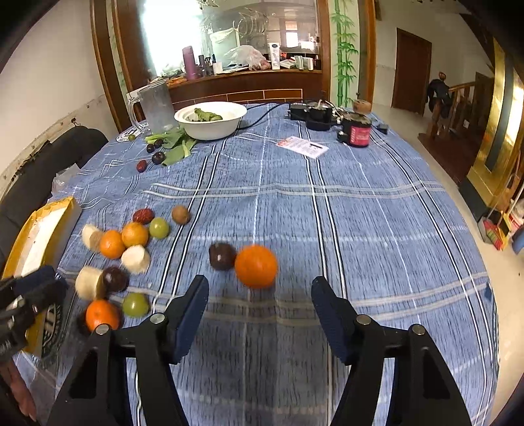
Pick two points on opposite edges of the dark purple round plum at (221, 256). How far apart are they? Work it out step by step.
True size ≈ 2.5 cm
Edge pixels: (221, 270), (223, 242)
Size in the image = sqrt((223 - 221)^2 + (270 - 242)^2) = 28 px
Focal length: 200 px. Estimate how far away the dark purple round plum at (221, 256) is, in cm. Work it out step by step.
Distance from the camera = focal length * true size / size in the image = 200 * 2.5 / 28 = 17.9 cm
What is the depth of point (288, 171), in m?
0.278
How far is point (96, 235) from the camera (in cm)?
19.7
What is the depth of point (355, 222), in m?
0.204
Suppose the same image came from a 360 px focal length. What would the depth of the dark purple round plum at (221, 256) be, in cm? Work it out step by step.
Distance from the camera = focal length * true size / size in the image = 360 * 2.5 / 28 = 32.1 cm
